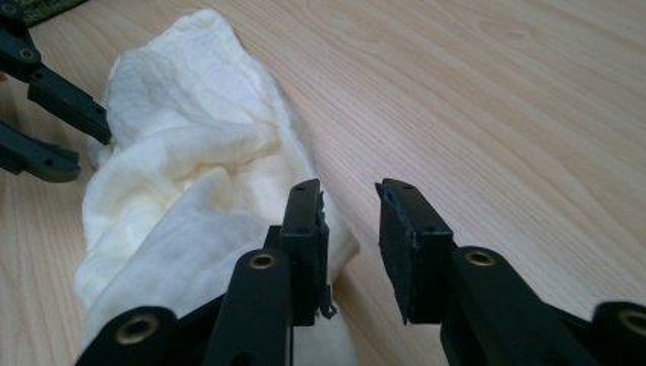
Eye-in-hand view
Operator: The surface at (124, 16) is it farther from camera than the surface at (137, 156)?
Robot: yes
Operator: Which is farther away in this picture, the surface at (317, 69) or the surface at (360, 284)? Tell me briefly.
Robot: Looks like the surface at (317, 69).
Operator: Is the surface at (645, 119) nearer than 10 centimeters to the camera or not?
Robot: no
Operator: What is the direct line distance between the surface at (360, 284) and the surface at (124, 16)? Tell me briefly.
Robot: Just about 27.6 centimeters.
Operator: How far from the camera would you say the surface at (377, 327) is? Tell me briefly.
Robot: 13.0 centimeters or so.
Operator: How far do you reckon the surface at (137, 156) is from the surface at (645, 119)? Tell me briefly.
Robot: Straight line: 25.3 centimeters.
